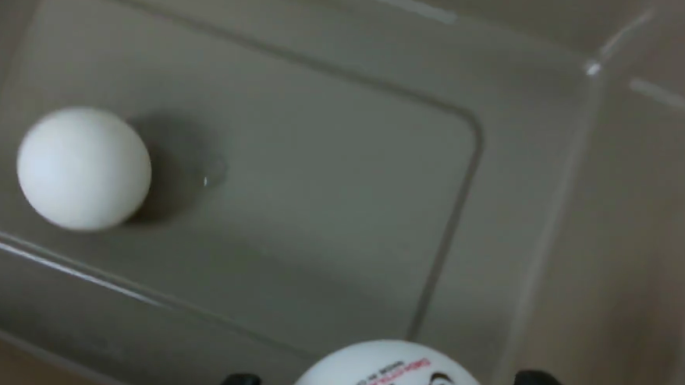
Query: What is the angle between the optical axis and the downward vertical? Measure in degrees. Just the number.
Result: 14
